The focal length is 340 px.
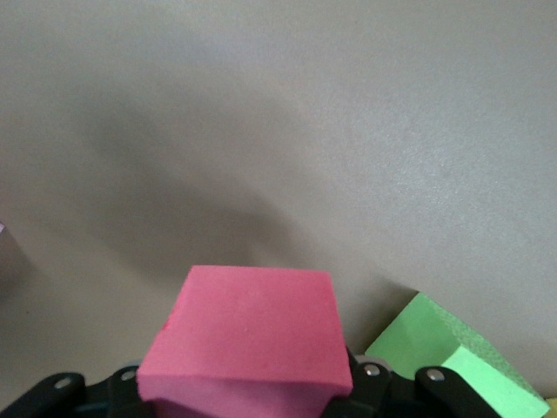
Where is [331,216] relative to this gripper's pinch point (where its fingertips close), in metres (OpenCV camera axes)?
(0.043, -0.056, 0.052)

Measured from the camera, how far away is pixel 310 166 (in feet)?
0.686

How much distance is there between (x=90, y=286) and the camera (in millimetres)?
236

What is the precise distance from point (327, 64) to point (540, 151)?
138mm

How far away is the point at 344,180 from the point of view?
21.0cm

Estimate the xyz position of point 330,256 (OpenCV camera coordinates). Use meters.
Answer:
(0.033, 0.030, 0.222)

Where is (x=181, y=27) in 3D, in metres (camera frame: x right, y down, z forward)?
(-0.057, -0.106, 0.193)

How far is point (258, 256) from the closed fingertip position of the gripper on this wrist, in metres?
0.068

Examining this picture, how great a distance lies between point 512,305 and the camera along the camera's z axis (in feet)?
0.735

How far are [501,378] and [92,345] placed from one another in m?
0.264

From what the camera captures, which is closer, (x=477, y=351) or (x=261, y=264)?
(x=477, y=351)

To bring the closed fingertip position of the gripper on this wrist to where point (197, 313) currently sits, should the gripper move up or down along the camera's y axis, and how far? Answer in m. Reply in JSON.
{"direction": "up", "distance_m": 0.025}

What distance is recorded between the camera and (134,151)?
0.695 ft

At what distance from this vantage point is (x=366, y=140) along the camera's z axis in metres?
0.204

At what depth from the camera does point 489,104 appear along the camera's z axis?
195mm

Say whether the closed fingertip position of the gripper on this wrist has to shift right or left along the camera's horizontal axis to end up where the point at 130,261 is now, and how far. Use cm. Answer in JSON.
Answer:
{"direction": "left", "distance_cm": 9.2}

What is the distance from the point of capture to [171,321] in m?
0.109

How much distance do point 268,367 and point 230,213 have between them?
136mm

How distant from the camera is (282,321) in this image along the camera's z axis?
0.365 feet

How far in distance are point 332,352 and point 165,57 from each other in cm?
18.4

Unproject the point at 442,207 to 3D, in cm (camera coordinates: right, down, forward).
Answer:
(10.2, -0.2, 21.1)

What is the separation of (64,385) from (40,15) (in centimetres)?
20.3

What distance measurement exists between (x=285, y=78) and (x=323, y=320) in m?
0.143
